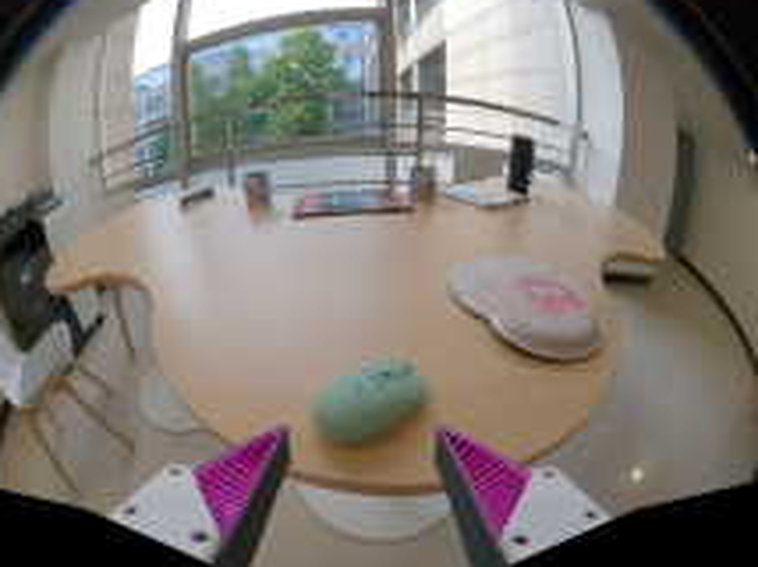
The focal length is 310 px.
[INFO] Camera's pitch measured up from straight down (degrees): 59°
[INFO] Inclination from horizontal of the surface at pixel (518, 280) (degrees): 0°
